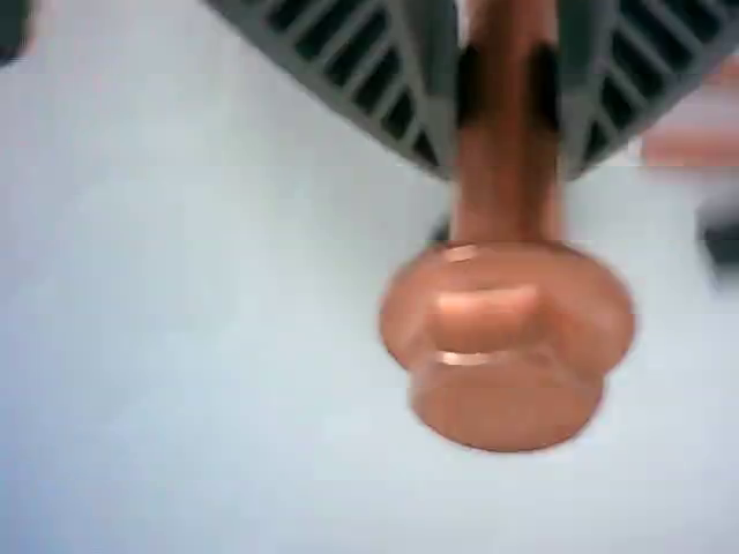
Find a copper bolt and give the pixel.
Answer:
(505, 347)

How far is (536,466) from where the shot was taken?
31.2 centimetres

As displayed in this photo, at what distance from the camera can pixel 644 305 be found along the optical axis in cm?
33.8
